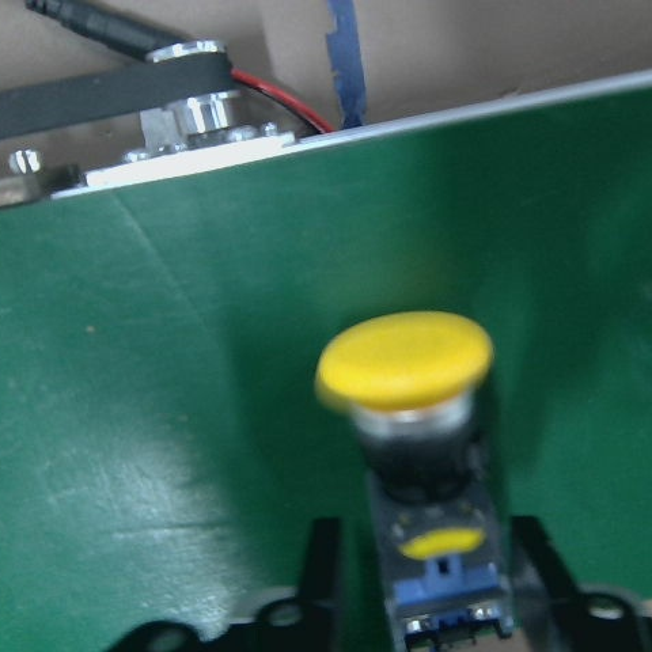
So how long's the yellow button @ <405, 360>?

41 mm

